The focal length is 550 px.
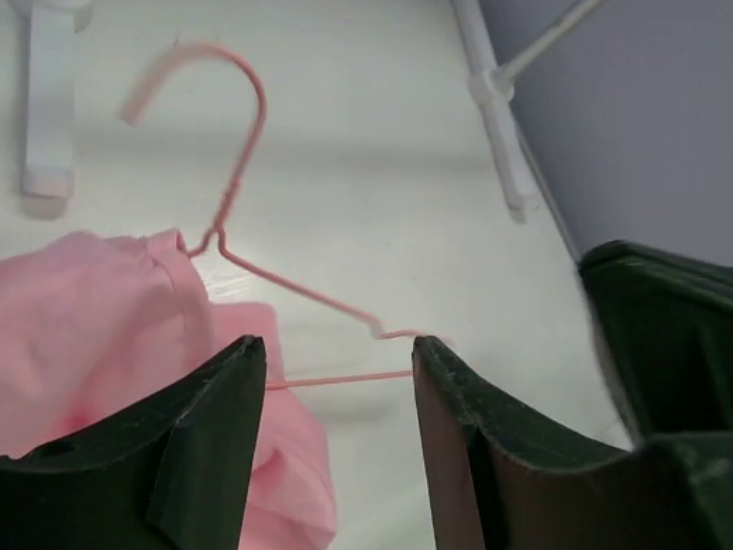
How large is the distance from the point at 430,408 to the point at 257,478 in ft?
0.90

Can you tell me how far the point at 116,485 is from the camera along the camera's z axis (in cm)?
6.0

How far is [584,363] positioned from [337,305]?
13.99 inches

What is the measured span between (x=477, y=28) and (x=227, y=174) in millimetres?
475

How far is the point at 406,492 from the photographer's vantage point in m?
0.46

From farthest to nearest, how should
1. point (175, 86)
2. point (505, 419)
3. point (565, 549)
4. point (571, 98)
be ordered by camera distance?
point (571, 98) > point (175, 86) > point (505, 419) > point (565, 549)

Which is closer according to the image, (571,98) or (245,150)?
(245,150)

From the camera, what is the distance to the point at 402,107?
2.126ft

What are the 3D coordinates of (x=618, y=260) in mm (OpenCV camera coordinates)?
(62, -4, 137)

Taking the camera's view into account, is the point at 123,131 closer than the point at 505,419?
No

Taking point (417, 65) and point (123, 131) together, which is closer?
point (123, 131)

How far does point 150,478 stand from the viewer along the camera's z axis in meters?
0.07

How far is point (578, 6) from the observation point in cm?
62.1

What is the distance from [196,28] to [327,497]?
428mm

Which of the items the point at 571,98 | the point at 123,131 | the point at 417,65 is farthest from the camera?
the point at 571,98

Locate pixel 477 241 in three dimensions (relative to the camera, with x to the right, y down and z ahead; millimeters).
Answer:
(127, -38, 635)

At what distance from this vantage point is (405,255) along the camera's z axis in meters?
0.56

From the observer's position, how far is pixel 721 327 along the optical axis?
0.14 m

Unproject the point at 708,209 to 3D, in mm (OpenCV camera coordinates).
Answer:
(413, -79, 667)

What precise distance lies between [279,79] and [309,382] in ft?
1.00

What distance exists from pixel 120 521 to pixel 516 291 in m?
0.62

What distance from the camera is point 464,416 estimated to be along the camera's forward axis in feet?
0.29

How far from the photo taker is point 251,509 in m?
0.36
